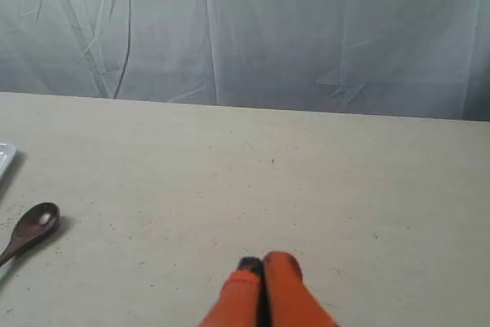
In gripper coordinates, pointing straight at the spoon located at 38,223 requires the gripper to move down.
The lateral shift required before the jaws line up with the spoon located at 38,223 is 224 mm to the left.
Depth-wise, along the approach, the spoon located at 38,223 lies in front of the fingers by 273 mm.
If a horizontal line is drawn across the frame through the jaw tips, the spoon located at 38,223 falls above it.
